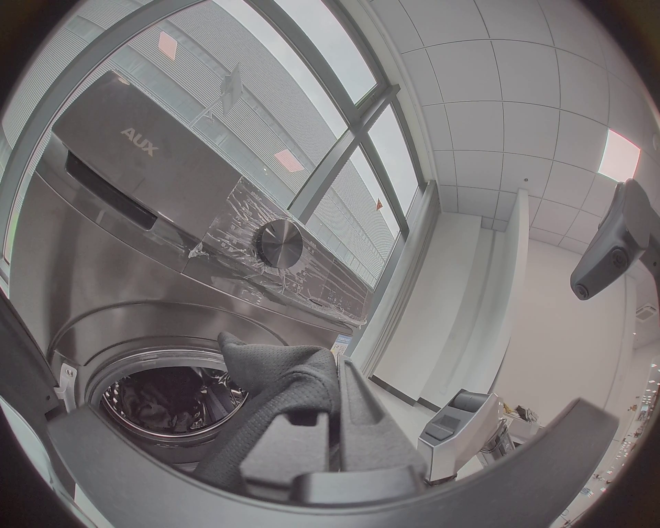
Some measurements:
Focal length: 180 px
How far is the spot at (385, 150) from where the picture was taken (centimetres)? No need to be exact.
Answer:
The camera is separated from the spot at (385, 150) by 159 cm.
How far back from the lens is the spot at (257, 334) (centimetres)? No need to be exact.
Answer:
The spot at (257, 334) has a depth from the camera of 23 cm.
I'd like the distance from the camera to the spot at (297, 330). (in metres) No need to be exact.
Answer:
The spot at (297, 330) is at a depth of 0.27 m.
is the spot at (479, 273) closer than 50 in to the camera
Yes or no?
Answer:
no
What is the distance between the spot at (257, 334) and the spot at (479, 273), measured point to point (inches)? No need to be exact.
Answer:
Measured point to point, the spot at (257, 334) and the spot at (479, 273) are 115 in apart.
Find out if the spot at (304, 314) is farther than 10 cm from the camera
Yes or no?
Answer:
yes
